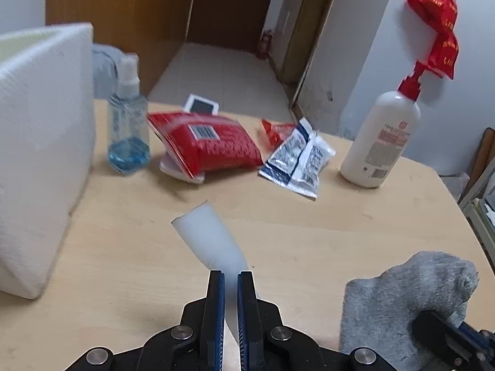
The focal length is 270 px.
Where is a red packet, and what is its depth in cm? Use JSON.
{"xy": [205, 146], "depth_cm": 25.8}
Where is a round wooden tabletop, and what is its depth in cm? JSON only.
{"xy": [360, 237], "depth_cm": 29.2}
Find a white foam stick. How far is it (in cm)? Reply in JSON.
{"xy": [210, 240], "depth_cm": 12.9}
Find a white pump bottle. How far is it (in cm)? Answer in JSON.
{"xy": [382, 142], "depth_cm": 30.5}
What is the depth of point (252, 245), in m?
0.256
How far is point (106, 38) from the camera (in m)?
1.197
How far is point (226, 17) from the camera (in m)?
3.090
